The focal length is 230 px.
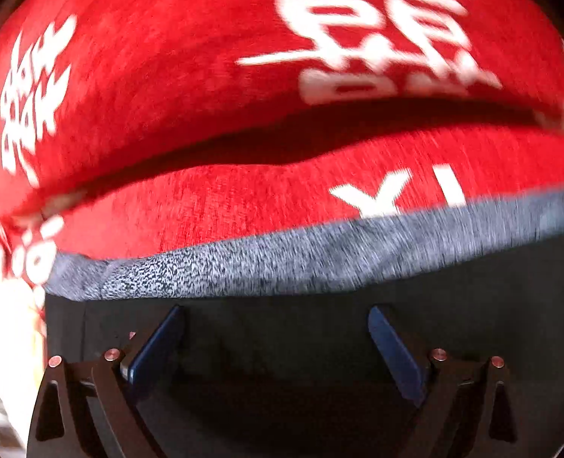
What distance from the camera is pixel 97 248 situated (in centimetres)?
15.9

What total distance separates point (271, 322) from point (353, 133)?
150mm

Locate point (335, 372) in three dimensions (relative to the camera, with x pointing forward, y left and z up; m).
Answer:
(0.112, -0.031, -0.081)

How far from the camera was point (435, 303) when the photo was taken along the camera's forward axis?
12.0 centimetres

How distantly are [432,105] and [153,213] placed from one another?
0.808 ft

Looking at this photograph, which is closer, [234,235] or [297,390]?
[297,390]

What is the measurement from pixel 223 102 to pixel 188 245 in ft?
0.317

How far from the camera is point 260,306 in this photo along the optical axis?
0.133 m

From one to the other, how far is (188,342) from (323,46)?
0.633 feet

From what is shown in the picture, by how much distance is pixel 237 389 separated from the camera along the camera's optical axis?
0.363 feet

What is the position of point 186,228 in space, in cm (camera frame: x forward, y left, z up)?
(15.5, 6.7, 0.1)

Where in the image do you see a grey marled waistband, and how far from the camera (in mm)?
(275,261), 139 mm

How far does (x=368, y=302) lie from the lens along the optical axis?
12.8cm

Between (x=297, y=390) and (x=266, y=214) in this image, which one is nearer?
(x=297, y=390)

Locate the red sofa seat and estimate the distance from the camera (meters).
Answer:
[237,205], 0.160 meters

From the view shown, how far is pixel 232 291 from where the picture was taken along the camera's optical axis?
13.6cm

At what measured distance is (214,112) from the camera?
13.3 centimetres

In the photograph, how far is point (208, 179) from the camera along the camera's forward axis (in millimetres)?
174

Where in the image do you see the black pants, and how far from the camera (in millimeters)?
(275, 344), 123 millimeters

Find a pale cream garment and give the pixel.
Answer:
(7, 314)

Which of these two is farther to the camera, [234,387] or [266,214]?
[266,214]
